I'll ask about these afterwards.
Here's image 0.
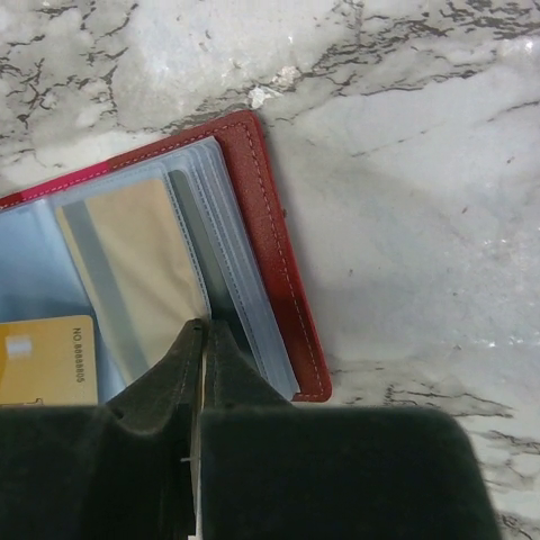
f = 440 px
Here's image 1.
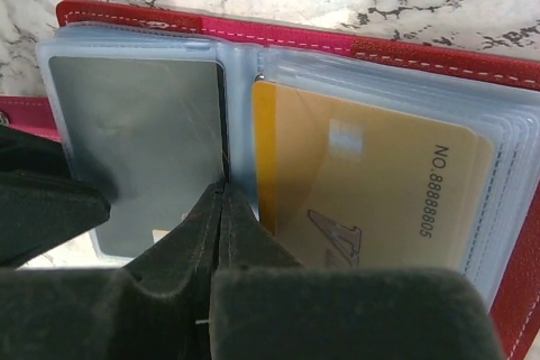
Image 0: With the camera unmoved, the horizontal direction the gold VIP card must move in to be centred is right.
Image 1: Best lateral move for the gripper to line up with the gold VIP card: right.
